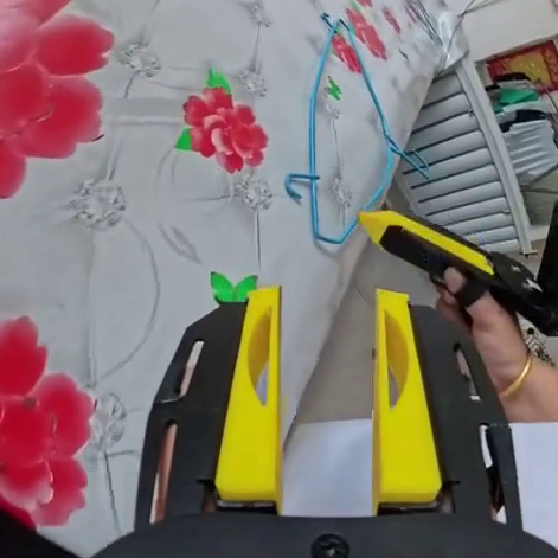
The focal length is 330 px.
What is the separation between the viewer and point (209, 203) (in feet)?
0.960

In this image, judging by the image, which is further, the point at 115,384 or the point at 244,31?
the point at 244,31

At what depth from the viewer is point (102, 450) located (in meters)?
0.197

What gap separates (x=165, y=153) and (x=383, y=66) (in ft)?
2.051

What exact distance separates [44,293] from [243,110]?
10.38 inches

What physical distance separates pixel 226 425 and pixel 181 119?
29.0 centimetres

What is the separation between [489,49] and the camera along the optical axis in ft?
4.513

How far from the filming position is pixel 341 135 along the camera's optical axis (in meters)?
0.461

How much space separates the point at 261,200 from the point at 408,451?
0.297 metres

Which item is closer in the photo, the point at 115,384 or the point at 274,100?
the point at 115,384

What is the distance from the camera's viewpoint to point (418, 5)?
4.041 feet

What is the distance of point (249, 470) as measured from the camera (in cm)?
6.6

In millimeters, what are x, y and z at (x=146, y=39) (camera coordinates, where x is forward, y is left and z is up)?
(272, 139, 232)

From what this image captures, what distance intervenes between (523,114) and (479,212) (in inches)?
69.55

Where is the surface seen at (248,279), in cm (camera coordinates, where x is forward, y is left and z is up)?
(30.5, 2.8, 0.0)

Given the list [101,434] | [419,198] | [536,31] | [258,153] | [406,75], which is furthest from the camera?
[419,198]

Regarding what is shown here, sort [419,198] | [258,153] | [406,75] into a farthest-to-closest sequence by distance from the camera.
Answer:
[419,198] → [406,75] → [258,153]

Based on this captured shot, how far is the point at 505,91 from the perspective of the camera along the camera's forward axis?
2972mm

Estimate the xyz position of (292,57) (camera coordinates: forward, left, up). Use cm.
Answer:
(42.0, -0.8, 31.5)

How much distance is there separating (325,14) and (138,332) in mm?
640

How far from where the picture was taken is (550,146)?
96.11 inches

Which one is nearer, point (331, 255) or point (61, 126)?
point (61, 126)

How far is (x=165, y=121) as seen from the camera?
27.7 cm
